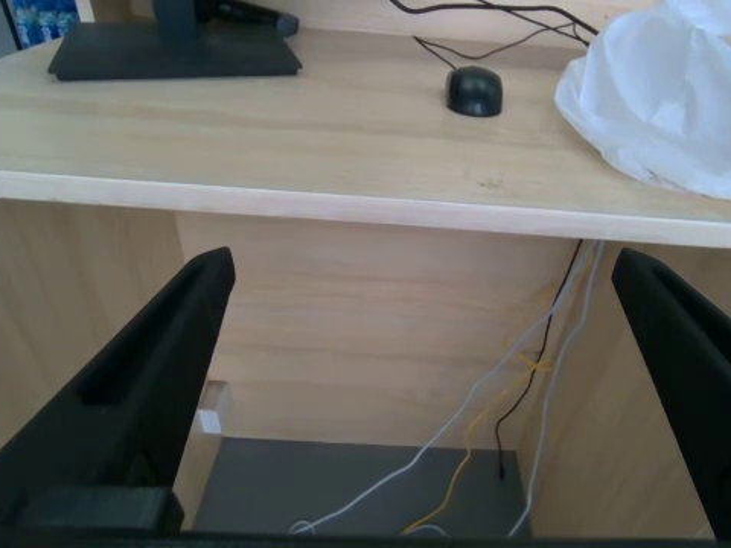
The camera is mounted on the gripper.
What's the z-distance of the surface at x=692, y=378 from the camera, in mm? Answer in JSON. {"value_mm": 95}
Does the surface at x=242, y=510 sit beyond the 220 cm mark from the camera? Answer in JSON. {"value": false}
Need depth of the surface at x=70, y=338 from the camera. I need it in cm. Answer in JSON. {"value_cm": 61.7}
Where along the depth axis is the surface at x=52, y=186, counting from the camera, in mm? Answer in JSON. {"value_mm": 296}
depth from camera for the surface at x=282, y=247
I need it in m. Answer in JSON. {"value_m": 0.893}
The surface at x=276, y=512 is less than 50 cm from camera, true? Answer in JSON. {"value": false}
